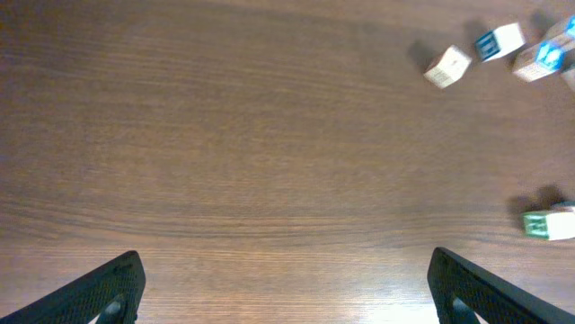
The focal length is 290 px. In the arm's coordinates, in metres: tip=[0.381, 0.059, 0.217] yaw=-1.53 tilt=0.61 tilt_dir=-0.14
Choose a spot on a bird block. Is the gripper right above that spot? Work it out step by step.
Bird block: at (540, 59)
Going straight down, the gripper lands at: (260, 223)
Error right in the picture ≈ 0.340 m
Error up in the picture ≈ 0.200 m
Picture right, in the arm's axes = (cos(yaw), sin(yaw)) = (cos(-1.53), sin(-1.53)) = (0.041, -0.999)
Picture up, in the arm's axes = (-sin(yaw), cos(yaw)) = (0.999, 0.041)
Move = error right × picture right + error up × picture up = 0.340 × (0.041, -0.999) + 0.200 × (0.999, 0.041) = (0.214, -0.331) m
Goal = tip + move = (0.381, 0.059) + (0.214, -0.331) = (0.595, -0.272) m
Distance to move = √(0.214² + (-0.331)²) = 0.394 m
Lined up (within 0.02 m)? 0.394 ≥ 0.02, so no
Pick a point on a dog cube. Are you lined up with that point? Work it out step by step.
Dog cube: at (446, 70)
Going straight down, the gripper lands at: (260, 223)
Error right in the picture ≈ 0.210 m
Error up in the picture ≈ 0.177 m
Picture right, in the arm's axes = (cos(yaw), sin(yaw)) = (cos(-1.53), sin(-1.53)) = (0.041, -0.999)
Picture up, in the arm's axes = (-sin(yaw), cos(yaw)) = (0.999, 0.041)
Move = error right × picture right + error up × picture up = 0.210 × (0.041, -0.999) + 0.177 × (0.999, 0.041) = (0.185, -0.203) m
Goal = tip + move = (0.381, 0.059) + (0.185, -0.203) = (0.566, -0.144) m
Distance to move = √(0.185² + (-0.203)²) = 0.275 m
Lined up (within 0.02 m)? 0.275 ≥ 0.02, so no
